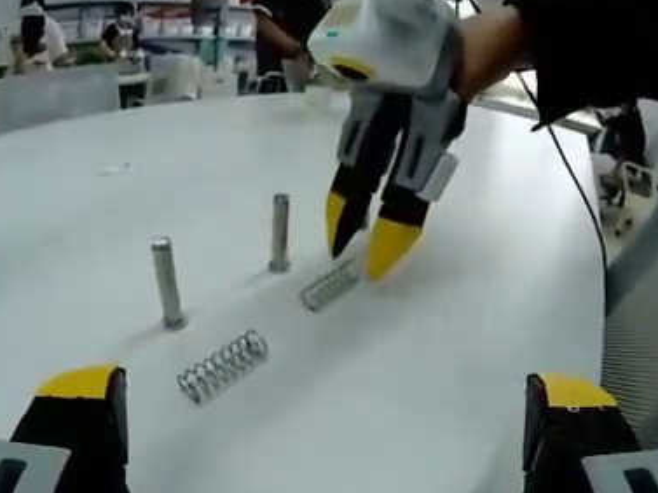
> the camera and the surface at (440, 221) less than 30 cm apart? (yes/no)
no
